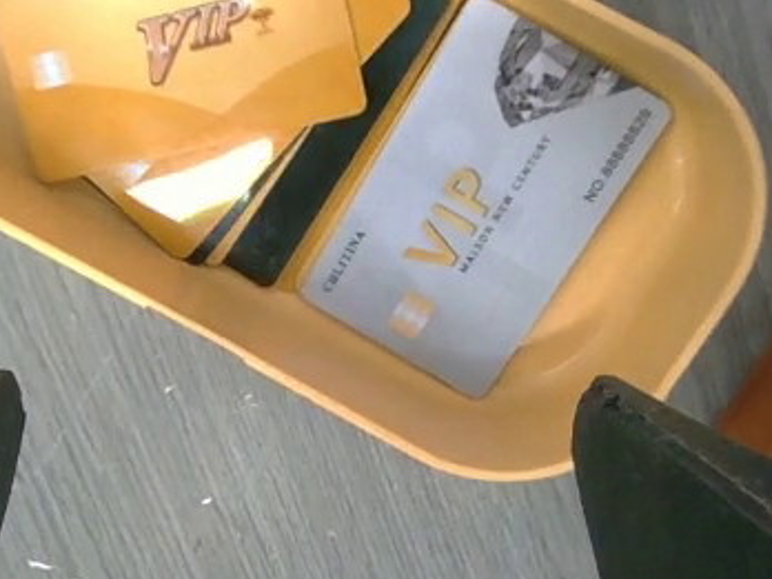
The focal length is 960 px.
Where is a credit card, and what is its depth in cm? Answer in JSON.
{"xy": [524, 134], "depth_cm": 22.7}
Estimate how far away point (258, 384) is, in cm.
26.1
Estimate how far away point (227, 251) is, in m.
0.24
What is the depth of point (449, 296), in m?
0.24
